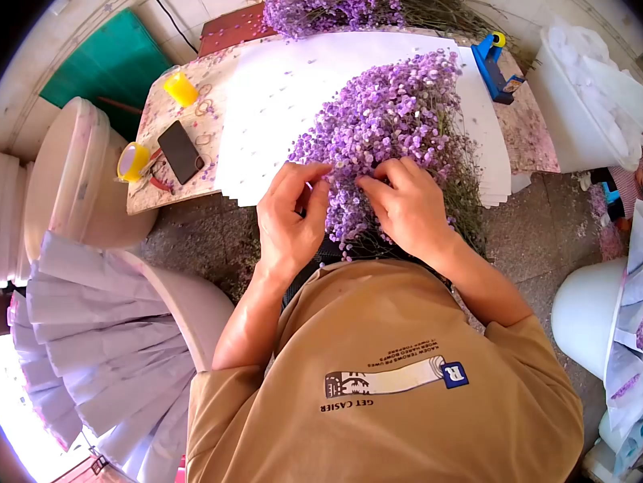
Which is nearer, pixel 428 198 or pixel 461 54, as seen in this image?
pixel 428 198

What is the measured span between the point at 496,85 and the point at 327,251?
0.618 m

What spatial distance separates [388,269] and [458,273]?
0.109m

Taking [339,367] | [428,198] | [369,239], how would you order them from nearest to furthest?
1. [339,367]
2. [428,198]
3. [369,239]

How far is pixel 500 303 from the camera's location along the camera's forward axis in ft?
0.899

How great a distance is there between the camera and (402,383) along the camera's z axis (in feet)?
0.642

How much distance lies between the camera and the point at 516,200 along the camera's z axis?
1.010 meters

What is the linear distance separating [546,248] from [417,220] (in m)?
1.427

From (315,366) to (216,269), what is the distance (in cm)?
104.9

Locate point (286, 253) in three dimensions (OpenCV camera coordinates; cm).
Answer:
(-3.7, 1.3, 26.1)

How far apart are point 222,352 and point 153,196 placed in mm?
440

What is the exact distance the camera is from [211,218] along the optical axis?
118.8cm

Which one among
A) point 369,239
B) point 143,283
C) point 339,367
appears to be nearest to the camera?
point 339,367

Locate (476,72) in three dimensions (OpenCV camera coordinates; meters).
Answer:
(0.414, -0.480, 0.464)

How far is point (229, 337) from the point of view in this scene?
0.322 meters

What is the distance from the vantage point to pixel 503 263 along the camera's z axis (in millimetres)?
1039

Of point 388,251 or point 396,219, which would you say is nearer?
point 396,219

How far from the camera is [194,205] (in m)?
1.194

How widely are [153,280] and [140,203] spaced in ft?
0.670

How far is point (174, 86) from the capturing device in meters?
0.453

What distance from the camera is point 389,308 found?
0.292 meters

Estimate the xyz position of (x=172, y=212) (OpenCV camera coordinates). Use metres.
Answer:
(-0.847, -0.170, 1.214)

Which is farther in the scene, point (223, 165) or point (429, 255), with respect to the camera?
point (223, 165)
